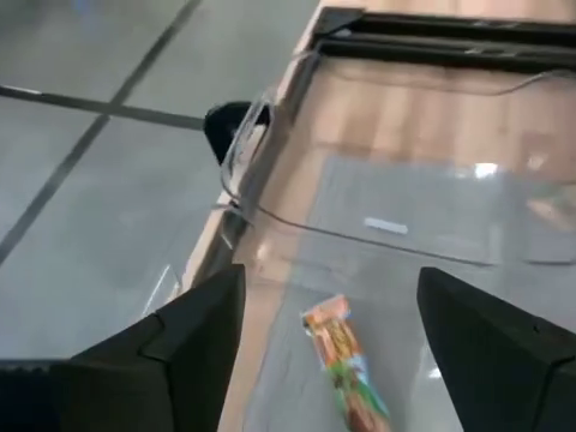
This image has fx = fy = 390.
Input: the spot at (48, 310) or the spot at (448, 213) nearer to camera
Tell me briefly.
Output: I'd say the spot at (448, 213).
Input: Tell me which of the spot at (310, 198) and the spot at (396, 40) sits nearer to the lens. Tell me briefly.
Output: the spot at (310, 198)
Input: How far does the spot at (396, 40) sit from the spot at (119, 59)? Measure in cm. No need to be exact. Tell me briefly.
Output: 211cm
